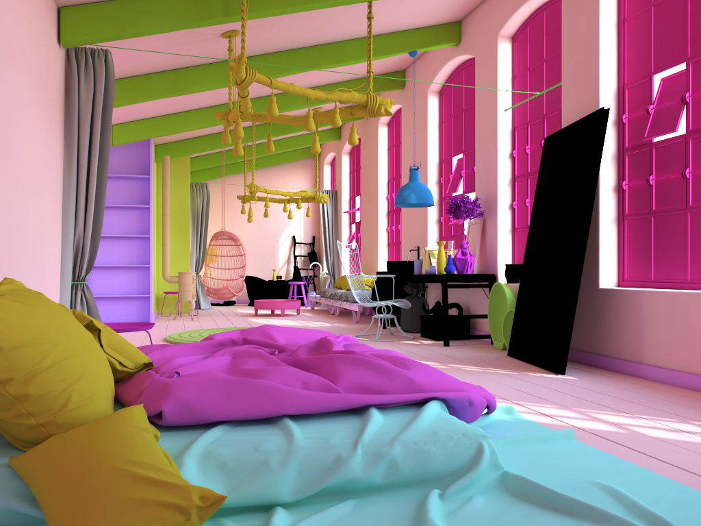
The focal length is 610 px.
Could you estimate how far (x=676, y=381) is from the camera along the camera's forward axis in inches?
177

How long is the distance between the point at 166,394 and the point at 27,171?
2.25 metres

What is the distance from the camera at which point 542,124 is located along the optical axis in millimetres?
6540

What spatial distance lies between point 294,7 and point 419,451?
14.0ft

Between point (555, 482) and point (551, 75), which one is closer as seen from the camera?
point (555, 482)

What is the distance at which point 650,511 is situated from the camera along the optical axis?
6.85 feet

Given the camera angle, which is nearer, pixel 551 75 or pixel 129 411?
pixel 129 411

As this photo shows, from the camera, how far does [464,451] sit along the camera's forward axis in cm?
241

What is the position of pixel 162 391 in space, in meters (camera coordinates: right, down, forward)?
(-0.74, 0.48, 2.40)

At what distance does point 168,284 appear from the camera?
38.6ft

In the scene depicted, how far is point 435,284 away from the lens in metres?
8.74

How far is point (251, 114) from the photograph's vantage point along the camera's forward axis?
6.27m

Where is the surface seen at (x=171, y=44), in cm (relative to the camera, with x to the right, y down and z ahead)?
(-183, -230, 620)

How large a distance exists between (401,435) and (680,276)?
134 inches

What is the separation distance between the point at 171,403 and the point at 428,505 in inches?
40.9

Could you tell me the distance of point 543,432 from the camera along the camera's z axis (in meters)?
3.04

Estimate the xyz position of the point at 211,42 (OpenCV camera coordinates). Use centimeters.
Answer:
(-148, -240, 643)

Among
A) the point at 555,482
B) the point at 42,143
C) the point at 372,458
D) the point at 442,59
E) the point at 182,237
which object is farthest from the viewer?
the point at 182,237

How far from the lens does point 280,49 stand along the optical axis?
23.8 ft

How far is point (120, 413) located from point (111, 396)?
33 centimetres

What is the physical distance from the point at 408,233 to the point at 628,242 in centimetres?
472

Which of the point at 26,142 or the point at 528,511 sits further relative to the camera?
the point at 26,142

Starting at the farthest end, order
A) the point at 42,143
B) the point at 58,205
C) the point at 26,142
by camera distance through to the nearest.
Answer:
the point at 58,205, the point at 42,143, the point at 26,142
